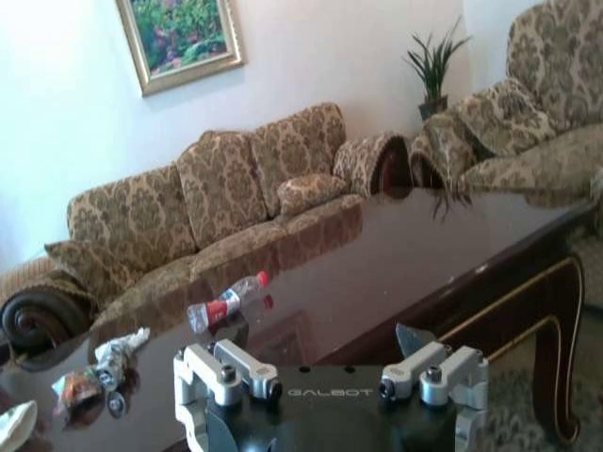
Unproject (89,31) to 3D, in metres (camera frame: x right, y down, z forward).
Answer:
(-1.503, -1.043, 2.123)

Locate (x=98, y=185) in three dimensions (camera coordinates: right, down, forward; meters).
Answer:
(-1.502, -0.248, 2.210)

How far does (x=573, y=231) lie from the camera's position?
709 mm

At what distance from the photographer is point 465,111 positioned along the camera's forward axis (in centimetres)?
155.3

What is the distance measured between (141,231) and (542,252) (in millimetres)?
2112

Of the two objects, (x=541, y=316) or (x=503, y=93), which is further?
(x=503, y=93)

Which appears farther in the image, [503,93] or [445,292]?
[503,93]

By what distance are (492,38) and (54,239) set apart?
3.76m

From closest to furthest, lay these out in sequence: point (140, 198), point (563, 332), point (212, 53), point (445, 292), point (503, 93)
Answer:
1. point (445, 292)
2. point (563, 332)
3. point (503, 93)
4. point (140, 198)
5. point (212, 53)

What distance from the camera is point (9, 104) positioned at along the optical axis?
203.9cm

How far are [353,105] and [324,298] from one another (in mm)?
2184

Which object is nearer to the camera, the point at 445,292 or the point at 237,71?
the point at 445,292

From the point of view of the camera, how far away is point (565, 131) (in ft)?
4.72

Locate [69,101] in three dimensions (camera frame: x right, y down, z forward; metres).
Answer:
(-1.649, -0.678, 2.123)

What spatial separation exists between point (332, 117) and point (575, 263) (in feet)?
5.83

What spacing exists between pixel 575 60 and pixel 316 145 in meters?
1.47

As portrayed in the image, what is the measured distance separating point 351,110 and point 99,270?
6.765ft

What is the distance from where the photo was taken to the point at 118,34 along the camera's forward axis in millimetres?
2168

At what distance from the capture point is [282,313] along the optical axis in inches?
28.77

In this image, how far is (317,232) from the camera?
122.0cm

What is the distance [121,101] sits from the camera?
2209 mm

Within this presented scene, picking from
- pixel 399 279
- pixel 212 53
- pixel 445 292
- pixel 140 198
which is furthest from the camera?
pixel 212 53

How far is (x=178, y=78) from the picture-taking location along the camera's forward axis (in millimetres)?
2289
